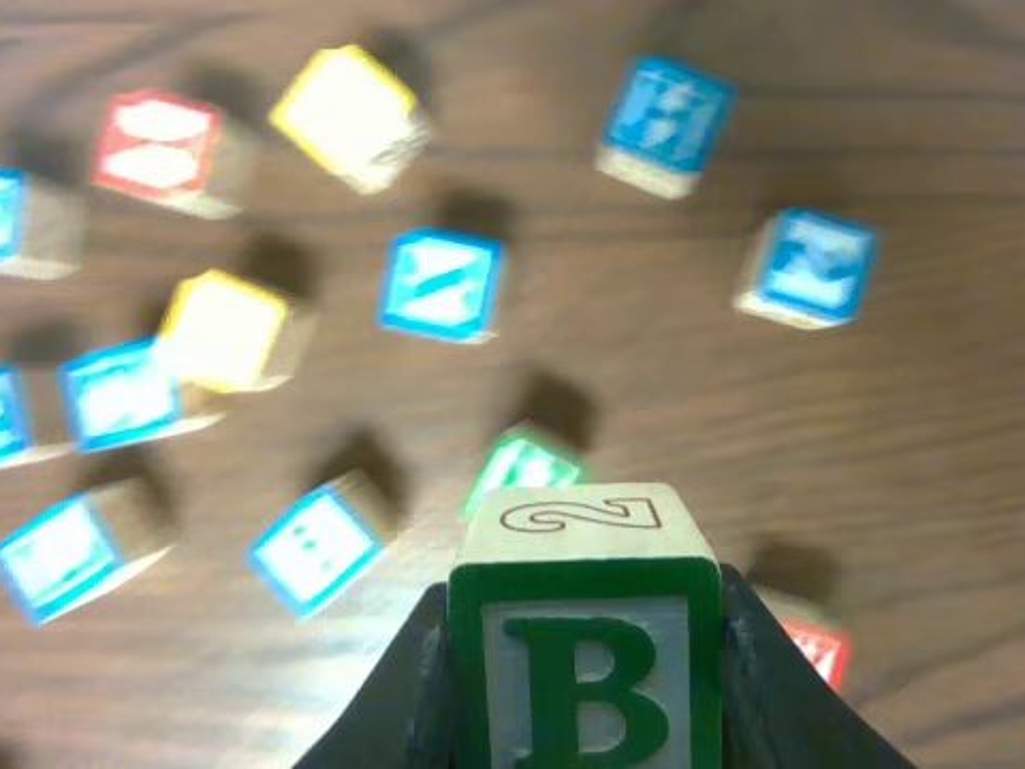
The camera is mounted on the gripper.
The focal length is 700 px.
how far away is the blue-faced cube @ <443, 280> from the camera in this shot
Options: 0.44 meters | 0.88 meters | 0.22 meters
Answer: 0.22 meters
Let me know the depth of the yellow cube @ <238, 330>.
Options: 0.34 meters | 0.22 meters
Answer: 0.22 meters
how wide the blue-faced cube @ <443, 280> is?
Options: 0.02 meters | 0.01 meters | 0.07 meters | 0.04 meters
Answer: 0.04 meters
